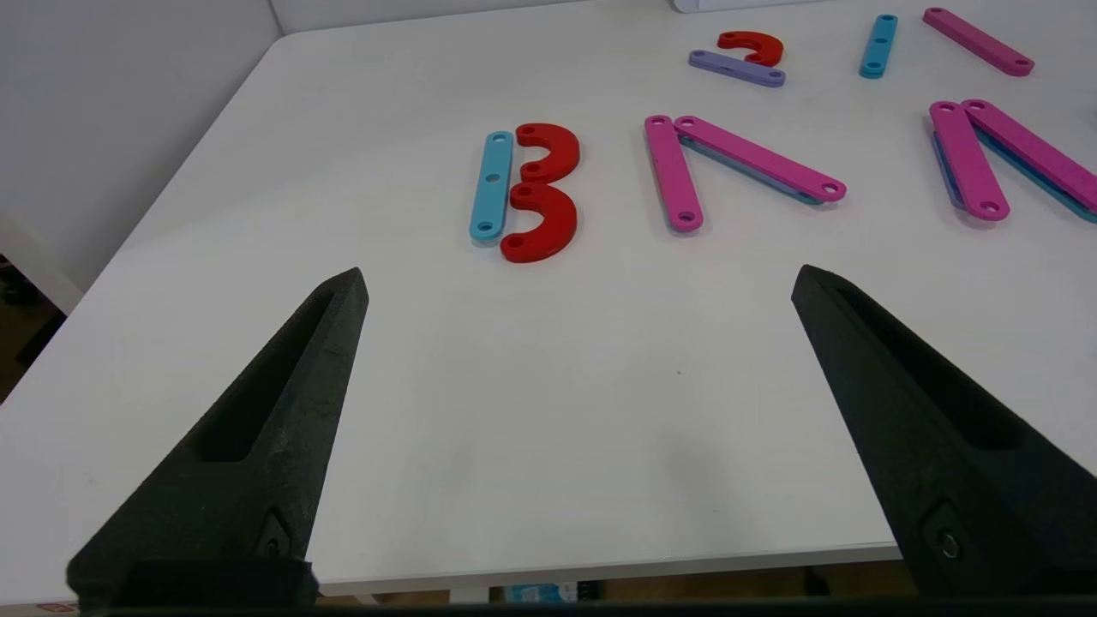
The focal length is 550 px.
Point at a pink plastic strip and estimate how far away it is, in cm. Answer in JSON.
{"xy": [817, 185], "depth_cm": 32.8}
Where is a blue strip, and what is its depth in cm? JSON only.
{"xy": [493, 187], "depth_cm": 35.2}
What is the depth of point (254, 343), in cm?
30.2
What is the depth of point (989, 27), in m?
0.456
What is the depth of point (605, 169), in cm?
37.4
